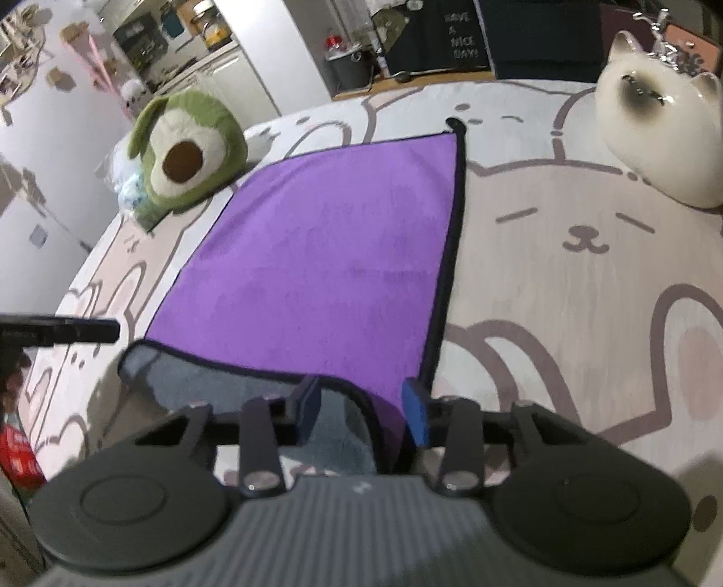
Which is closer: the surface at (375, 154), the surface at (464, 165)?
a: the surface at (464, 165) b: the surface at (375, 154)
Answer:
a
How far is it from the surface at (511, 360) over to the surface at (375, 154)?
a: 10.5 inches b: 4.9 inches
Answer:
a
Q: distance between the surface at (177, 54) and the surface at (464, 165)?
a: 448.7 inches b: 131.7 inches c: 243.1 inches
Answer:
b
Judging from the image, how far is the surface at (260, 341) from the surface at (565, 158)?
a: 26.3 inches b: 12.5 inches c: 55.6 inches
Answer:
b
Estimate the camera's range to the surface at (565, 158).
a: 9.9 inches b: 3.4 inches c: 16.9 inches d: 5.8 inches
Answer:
a
